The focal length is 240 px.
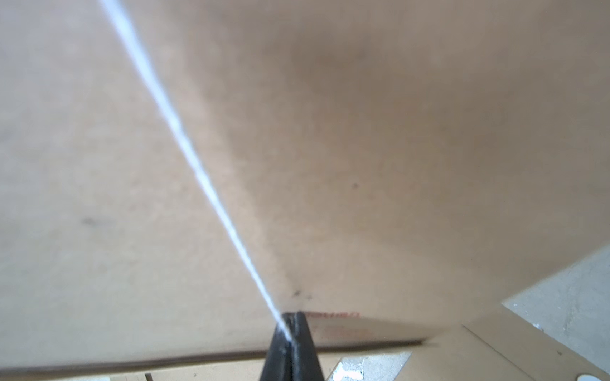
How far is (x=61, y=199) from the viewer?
40 millimetres

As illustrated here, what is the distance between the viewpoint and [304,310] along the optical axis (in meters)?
0.096

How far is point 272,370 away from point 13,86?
0.252ft

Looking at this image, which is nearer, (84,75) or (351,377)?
(84,75)

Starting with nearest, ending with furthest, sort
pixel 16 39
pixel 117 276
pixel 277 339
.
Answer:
pixel 16 39
pixel 117 276
pixel 277 339

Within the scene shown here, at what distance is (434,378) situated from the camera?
0.256 m

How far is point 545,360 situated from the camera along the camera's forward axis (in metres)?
0.253

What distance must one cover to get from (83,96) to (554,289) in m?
0.423

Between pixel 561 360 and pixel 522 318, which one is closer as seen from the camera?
pixel 561 360

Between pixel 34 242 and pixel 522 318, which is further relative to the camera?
pixel 522 318

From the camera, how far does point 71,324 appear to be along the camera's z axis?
68mm

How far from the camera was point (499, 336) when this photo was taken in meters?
0.270

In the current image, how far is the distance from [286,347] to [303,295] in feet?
0.056

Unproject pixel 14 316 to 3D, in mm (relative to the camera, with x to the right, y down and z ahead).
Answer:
(-77, 31, 58)

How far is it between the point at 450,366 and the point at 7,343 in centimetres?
33.2

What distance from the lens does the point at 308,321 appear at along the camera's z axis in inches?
4.09

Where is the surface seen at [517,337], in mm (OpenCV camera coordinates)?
(221, 144, 268)

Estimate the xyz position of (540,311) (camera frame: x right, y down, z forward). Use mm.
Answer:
(255, 123, 281)

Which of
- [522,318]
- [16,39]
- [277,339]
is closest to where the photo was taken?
[16,39]

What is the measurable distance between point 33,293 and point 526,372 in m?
0.369

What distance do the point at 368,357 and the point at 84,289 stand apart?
0.969ft

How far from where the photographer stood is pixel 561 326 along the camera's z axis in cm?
27.0

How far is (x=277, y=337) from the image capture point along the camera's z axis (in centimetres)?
7.8
